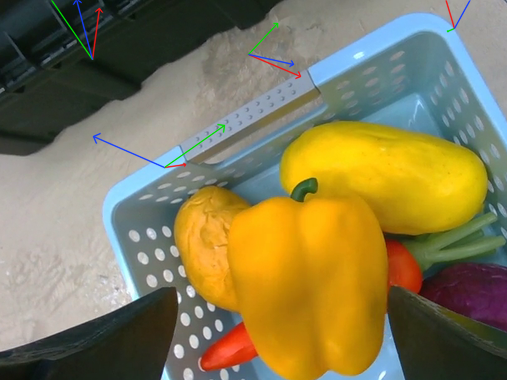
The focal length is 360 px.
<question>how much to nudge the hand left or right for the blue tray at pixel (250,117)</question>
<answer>1.4 cm left.</answer>
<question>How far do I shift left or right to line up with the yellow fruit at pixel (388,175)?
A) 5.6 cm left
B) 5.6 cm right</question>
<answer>B</answer>
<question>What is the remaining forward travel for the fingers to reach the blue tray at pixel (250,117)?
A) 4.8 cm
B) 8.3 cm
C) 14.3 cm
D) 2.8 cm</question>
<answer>B</answer>
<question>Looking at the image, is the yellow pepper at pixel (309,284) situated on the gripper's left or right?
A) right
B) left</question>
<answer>A</answer>
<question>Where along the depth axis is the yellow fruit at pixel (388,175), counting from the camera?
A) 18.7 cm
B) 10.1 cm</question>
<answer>A</answer>
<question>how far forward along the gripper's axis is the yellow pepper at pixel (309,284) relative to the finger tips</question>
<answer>0.5 cm.</answer>
